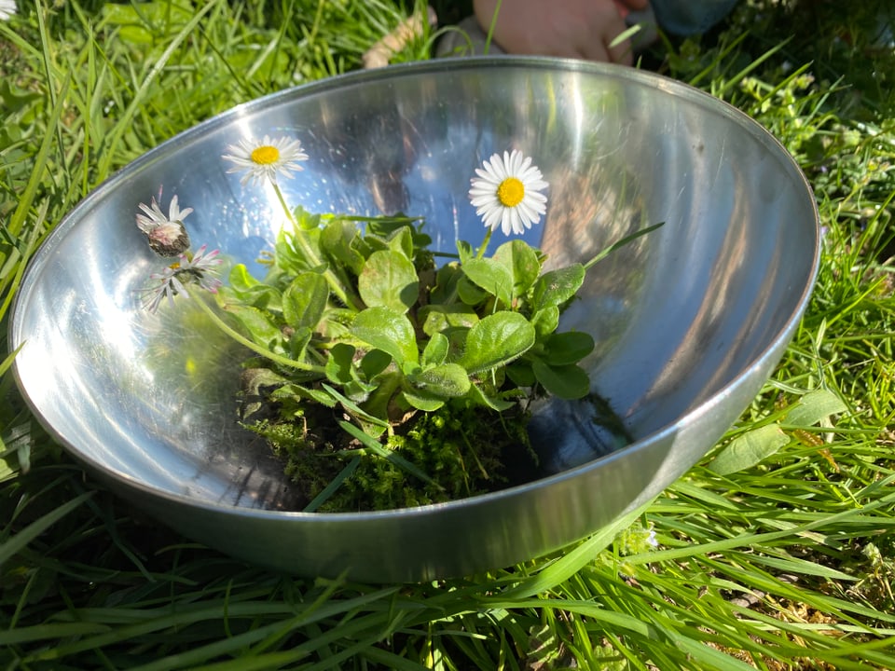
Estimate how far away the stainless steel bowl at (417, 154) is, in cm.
19.6
